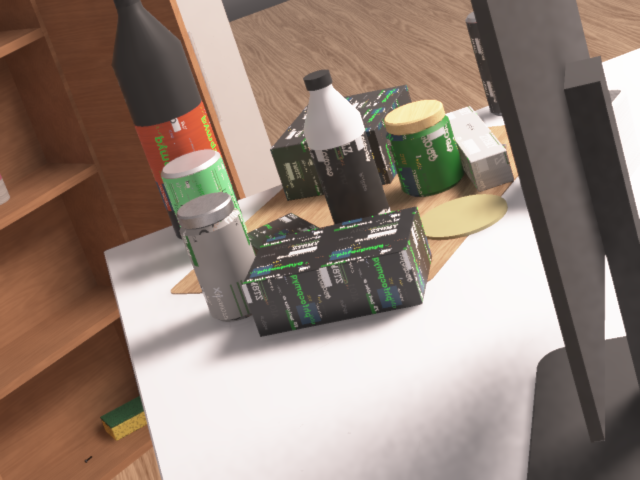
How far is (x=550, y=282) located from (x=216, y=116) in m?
1.688

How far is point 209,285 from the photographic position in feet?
4.758

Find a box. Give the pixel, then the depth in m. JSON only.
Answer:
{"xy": [480, 150], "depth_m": 1.589}

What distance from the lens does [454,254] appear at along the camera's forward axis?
4.760 feet

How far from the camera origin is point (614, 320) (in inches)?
48.06

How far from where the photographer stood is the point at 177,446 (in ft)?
4.121

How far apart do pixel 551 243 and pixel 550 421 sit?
369mm

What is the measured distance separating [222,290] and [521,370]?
1.245 ft

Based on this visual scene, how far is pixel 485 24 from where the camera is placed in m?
0.703

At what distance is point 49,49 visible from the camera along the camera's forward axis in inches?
99.65

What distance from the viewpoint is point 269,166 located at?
367.8 cm

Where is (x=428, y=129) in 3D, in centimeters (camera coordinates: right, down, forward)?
(12.3, -12.6, 158.4)

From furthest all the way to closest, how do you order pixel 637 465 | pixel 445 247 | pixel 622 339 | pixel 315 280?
pixel 445 247, pixel 315 280, pixel 622 339, pixel 637 465

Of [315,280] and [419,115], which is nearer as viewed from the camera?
[315,280]

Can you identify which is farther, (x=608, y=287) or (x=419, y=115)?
(x=419, y=115)

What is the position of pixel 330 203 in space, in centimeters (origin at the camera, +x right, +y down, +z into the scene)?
(1.2, -4.1, 156.2)

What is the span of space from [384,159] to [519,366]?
1.750ft

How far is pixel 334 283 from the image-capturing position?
1367 millimetres
